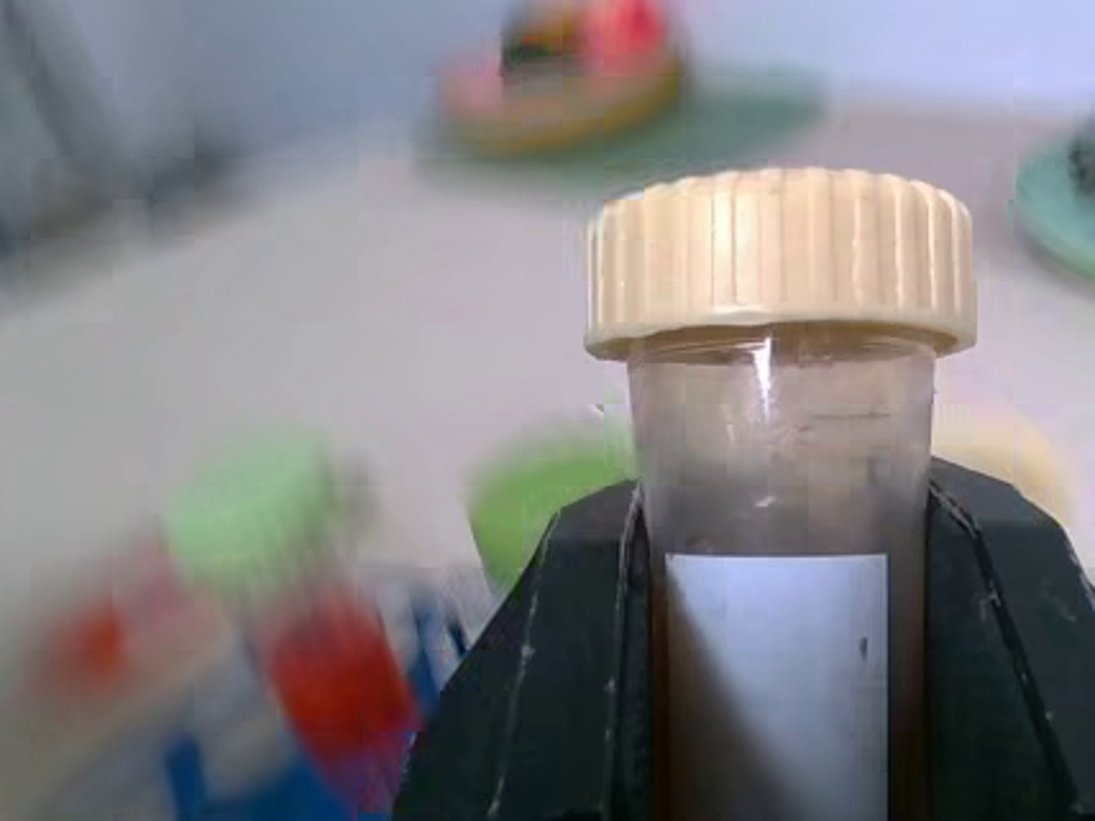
Q: If someone looked at this image through the back of the sheet, on which side of the cream-capped brown tube would they see the green cap near (262, 507), left or right?
A: right
Q: From the camera's view, to catch the green cap near (262, 507) before it topples sideways into the cream-capped brown tube, put the support on its left or right side?
A: right
Q: In a y-up frame laid over the photo, is the y component of the offset vector from the cream-capped brown tube toward the green cap near (262, 507) positive or negative?
A: negative
Q: If the gripper always grabs whichever remaining object is closest to the camera, would it grab the cream-capped brown tube earlier than the green cap near (262, 507)?
A: yes
